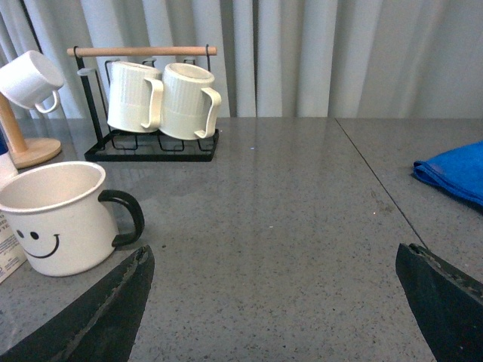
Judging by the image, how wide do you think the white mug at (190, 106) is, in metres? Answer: Roughly 0.089 m.
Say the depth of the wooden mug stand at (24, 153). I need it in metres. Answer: Roughly 0.544 m.
